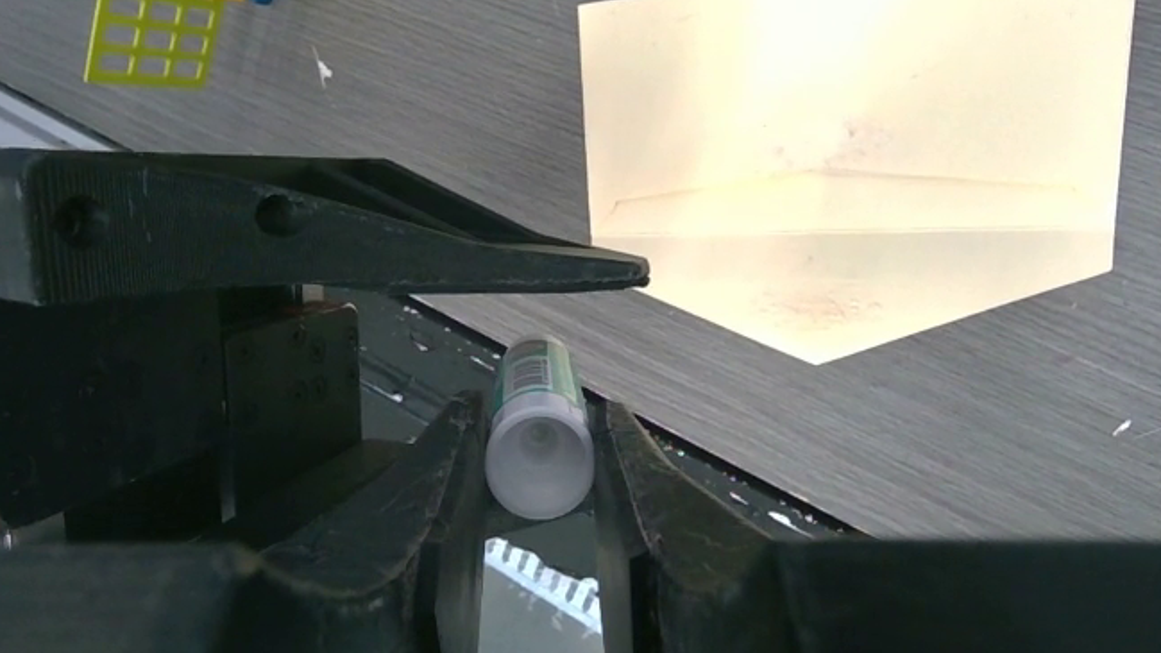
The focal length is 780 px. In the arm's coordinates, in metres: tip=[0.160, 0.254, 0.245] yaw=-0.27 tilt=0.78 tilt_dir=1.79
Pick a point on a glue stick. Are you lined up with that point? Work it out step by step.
Glue stick: at (537, 464)
Where the gripper would land if it went straight down: (762, 271)
Offset right in the picture ≈ 0.009 m, after correcting for the viewing angle (in raw pixels, the point is left of the landing spot)
Offset up in the picture ≈ -0.001 m
Picture right, in the arm's axes = (cos(yaw), sin(yaw)) = (cos(-0.27), sin(-0.27)) = (0.964, -0.267)
Picture up, in the arm's axes = (-sin(yaw), cos(yaw)) = (0.267, 0.964)
Move = offset right * picture right + offset up * picture up = 0.009 * (0.964, -0.267) + (-0.001) * (0.267, 0.964) = (0.008, -0.003) m
Target = tip + move = (0.160, 0.254) + (0.008, -0.003) = (0.168, 0.251) m
Distance to move = sqrt(0.008^2 + (-0.003)^2) = 0.009 m
Lined up (within 0.02 m)? 0.009 < 0.02, so yes
